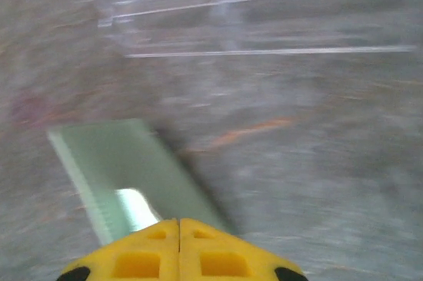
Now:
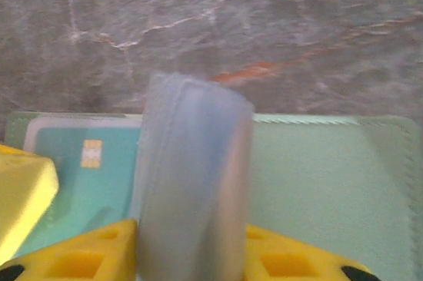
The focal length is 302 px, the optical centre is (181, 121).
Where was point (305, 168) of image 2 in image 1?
[306, 183]
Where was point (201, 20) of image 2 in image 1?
[243, 90]
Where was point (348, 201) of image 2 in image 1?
[332, 204]
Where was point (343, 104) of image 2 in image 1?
[329, 143]
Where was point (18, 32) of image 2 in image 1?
[135, 98]
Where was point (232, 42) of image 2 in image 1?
[261, 104]
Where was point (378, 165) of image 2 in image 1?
[351, 181]
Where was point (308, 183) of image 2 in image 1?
[307, 192]
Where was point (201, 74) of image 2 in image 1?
[243, 124]
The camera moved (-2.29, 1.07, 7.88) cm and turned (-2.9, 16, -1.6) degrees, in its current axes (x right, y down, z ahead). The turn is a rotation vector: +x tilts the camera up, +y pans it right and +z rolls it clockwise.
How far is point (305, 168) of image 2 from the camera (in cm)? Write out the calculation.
Match in image 1: (306, 183)
Lens distortion: small
With the camera's turn undone = (306, 183) rotated by (2.9, -16, 1.6) degrees = (213, 165)
Parallax in x = 213 − 305 = -92 px
Pixels from centre = 213 − 181 = 32 px
Depth = (focal length × move right − pixels from centre × move ahead) ÷ parallax = (302 × (-2.29) − 32 × 7.88) ÷ (-92) = (-691.58 − 252.16) ÷ (-92) = -943.74 ÷ (-92) = 10.3 cm
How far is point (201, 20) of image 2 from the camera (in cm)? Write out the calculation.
Match in image 1: (243, 90)
Lens distortion: small
With the camera's turn undone = (243, 90) rotated by (2.9, -16, 1.6) degrees = (159, 76)
Parallax in y = 76 − 20 = 56 px
Pixels from centre = 76 − 121 = -45 px
Depth = (focal length × move down − pixels from centre × move ahead) ÷ parallax = (302 × 1.07 − (-45) × 7.88) ÷ 56 = (323.14 − (-354.6)) ÷ 56 = 677.74 ÷ 56 = 12.1 cm
